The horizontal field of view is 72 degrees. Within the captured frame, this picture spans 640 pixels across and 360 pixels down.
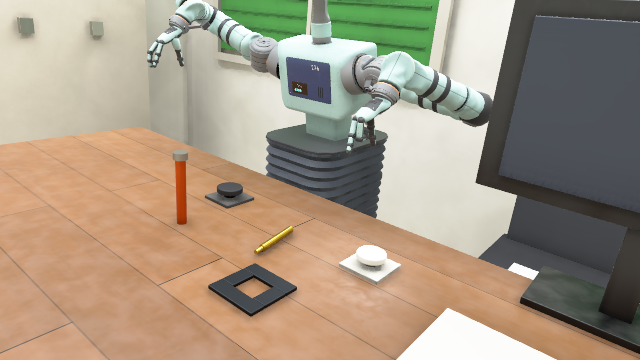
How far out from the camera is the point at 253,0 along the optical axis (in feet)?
9.496

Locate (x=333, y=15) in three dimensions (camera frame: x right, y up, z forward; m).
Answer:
(0.077, 0.936, 2.526)

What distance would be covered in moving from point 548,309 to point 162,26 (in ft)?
10.757

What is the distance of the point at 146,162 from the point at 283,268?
2.346ft

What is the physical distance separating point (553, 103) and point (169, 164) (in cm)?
104.9

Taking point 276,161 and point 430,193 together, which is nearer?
point 276,161

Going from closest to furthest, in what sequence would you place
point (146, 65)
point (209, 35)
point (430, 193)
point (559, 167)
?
point (559, 167), point (430, 193), point (146, 65), point (209, 35)

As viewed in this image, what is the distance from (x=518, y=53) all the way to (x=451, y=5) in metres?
1.476

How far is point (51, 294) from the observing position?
717 millimetres

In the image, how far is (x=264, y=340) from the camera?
25.93 inches

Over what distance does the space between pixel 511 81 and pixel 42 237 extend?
37.04 inches

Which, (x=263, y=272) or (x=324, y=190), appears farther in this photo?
(x=324, y=190)

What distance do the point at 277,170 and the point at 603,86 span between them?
103.8 centimetres

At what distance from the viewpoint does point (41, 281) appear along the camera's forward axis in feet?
2.452

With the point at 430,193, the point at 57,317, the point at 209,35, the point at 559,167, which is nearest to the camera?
the point at 57,317

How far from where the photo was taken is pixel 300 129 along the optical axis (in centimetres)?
165.6

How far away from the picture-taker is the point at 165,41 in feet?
4.426

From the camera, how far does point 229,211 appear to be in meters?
1.072

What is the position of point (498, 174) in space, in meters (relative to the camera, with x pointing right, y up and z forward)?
(0.333, 0.010, 0.827)

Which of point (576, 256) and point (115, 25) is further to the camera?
point (115, 25)

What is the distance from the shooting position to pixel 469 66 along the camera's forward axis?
84.20 inches

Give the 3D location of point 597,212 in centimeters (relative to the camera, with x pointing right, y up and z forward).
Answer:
(46.3, -5.4, 74.1)

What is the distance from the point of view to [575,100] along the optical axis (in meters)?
0.722
